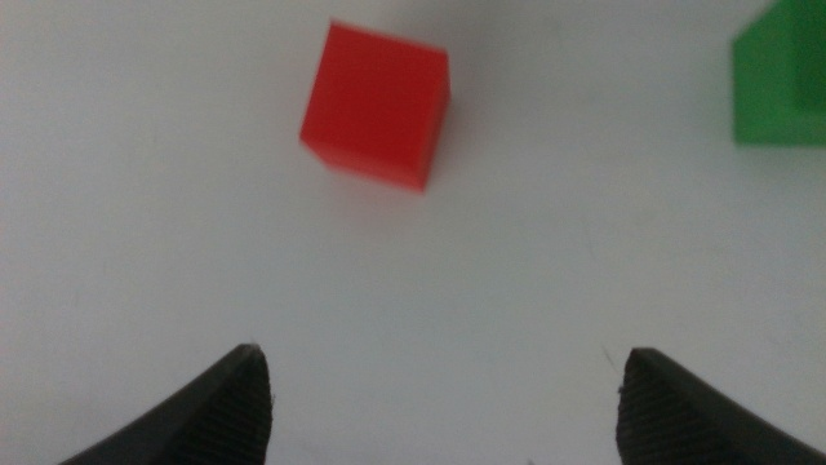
If the red cube at (380, 97) were moved to the other side of the green cube at (781, 44), which way would it travel in the picture, right or left?
Answer: right
If you cropped inward from the left edge of this photo, which would be cut off first, the green cube at (781, 44) or the red cube at (380, 97)?
Answer: the red cube
